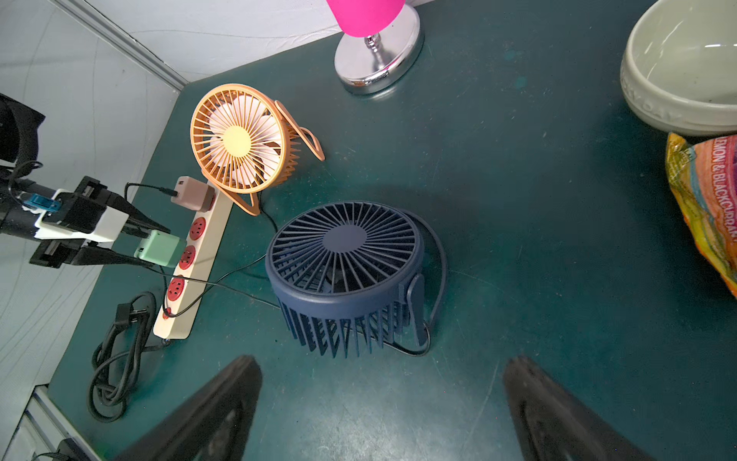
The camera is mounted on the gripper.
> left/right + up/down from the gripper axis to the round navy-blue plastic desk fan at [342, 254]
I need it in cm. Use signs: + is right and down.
(-2.8, 2.4)
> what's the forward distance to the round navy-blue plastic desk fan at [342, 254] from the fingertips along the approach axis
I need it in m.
0.113
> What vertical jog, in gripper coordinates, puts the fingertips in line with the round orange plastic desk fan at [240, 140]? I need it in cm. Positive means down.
-2.7
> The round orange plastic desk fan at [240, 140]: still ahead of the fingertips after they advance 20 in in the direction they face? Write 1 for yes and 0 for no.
0
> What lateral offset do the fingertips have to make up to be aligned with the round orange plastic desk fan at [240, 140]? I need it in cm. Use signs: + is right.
-18.8
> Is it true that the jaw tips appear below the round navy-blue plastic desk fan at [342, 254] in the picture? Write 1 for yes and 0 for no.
1
